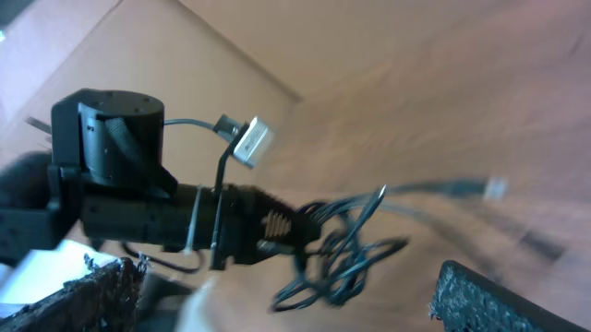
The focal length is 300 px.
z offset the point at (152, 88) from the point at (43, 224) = 73.1 centimeters
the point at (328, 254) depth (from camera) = 29.1 centimeters
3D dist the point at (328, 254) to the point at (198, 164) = 79.5 centimeters
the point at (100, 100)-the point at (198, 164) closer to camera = the point at (100, 100)
